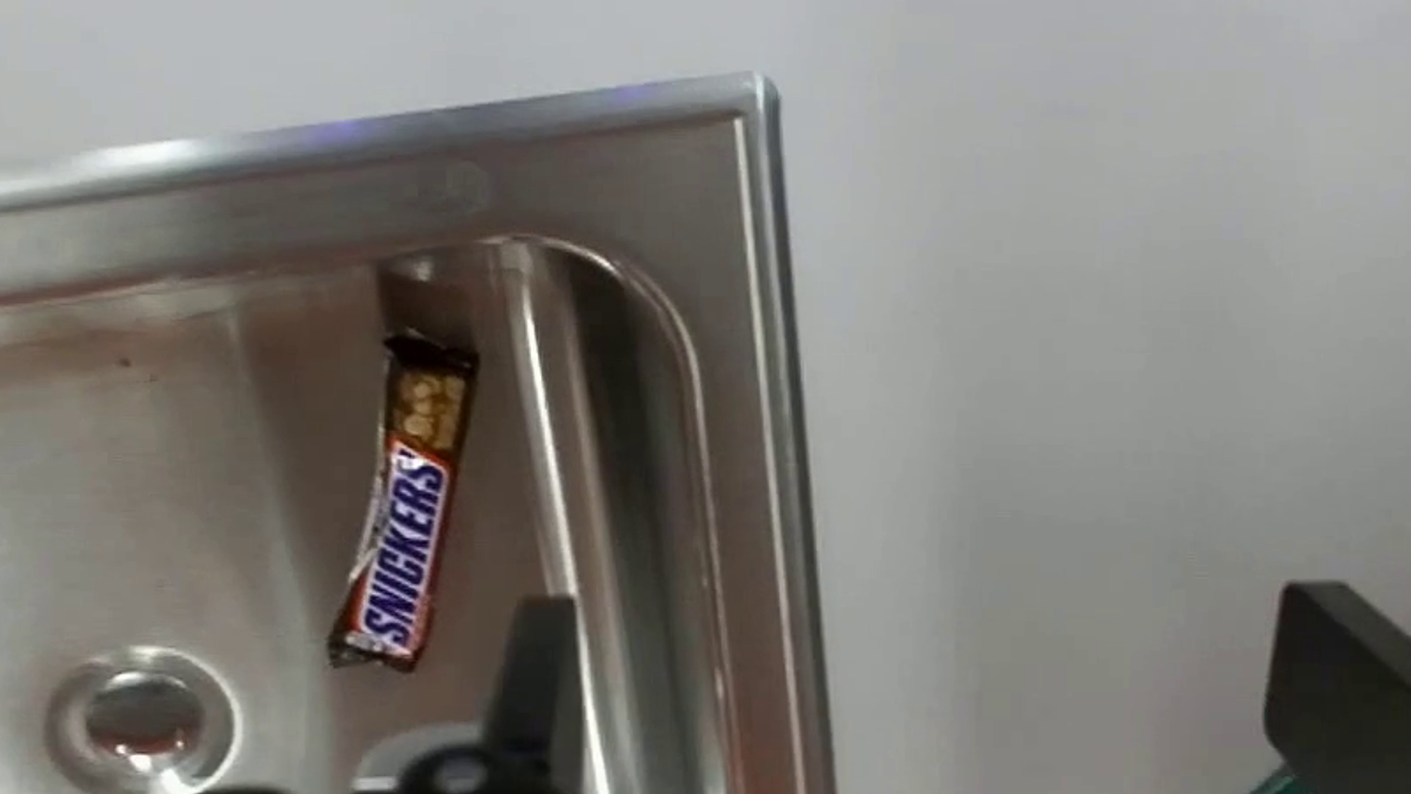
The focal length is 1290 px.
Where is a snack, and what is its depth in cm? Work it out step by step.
Pixel: (378, 634)
Opposite edges: (373, 661), (434, 342)
Apparent size = sqrt((434 - 373)^2 + (661 - 342)^2) = 325 px
Real size: about 12.7 cm
Depth = focal length * real size / apparent size = 1290 * 12.7 / 325 = 50.4 cm
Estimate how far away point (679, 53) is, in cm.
34.8
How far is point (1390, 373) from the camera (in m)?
0.41
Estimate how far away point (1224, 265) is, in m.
0.39
